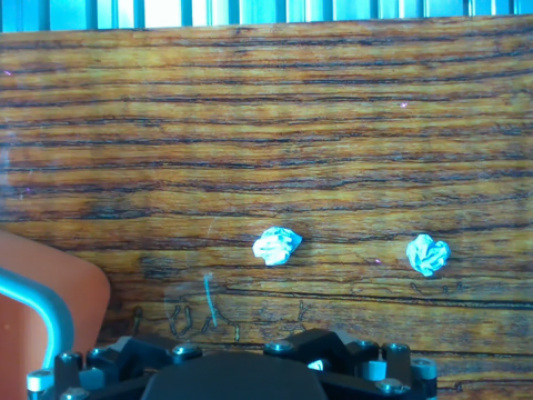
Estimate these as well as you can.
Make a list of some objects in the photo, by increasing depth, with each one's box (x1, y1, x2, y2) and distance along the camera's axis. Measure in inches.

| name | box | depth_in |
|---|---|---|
| crumpled white paper ball | [252, 227, 302, 266] | 15.8 |
| crumpled white paper ball | [406, 234, 451, 277] | 16.2 |

